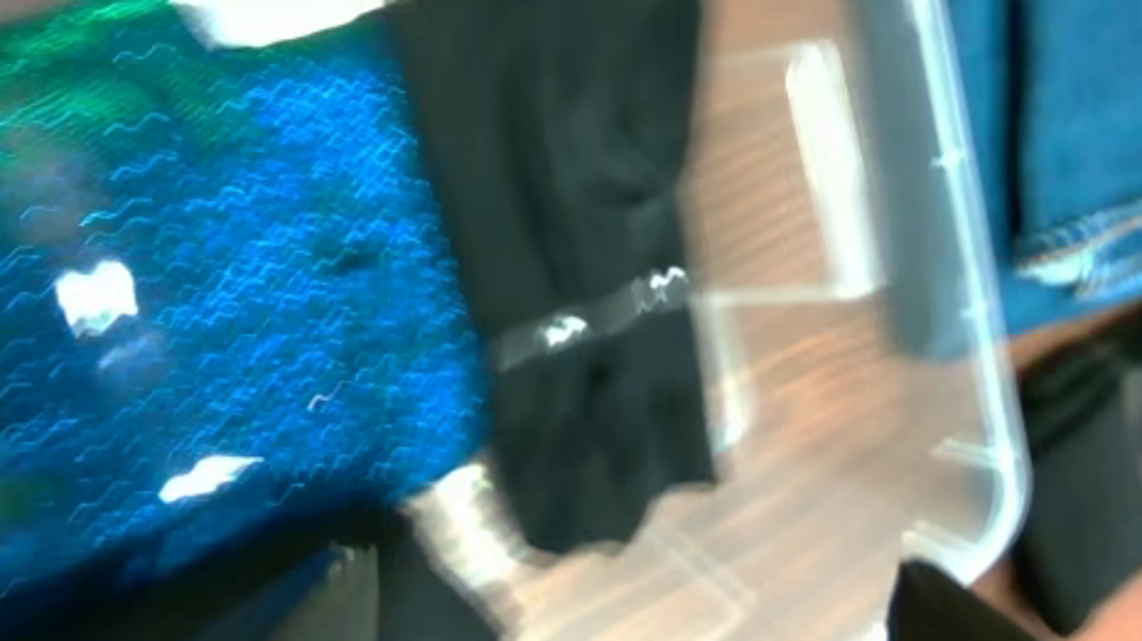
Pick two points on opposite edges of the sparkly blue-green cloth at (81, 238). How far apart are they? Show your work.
Physical size ≈ 14.2 cm
Edge pixels: (20, 24), (175, 565)
Size in the image = √((175 − 20)² + (565 − 24)²) = 563 px
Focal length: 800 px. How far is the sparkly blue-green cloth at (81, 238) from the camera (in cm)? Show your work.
Depth = focal length × physical size / size in the image = 800 × 14.2 / 563 = 20.2 cm
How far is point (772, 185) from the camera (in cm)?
37.4
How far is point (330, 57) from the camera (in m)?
0.240
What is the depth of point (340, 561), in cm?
8.7
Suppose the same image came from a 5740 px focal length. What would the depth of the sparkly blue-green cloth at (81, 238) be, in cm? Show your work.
Depth = focal length × physical size / size in the image = 5740 × 14.2 / 563 = 144.8 cm
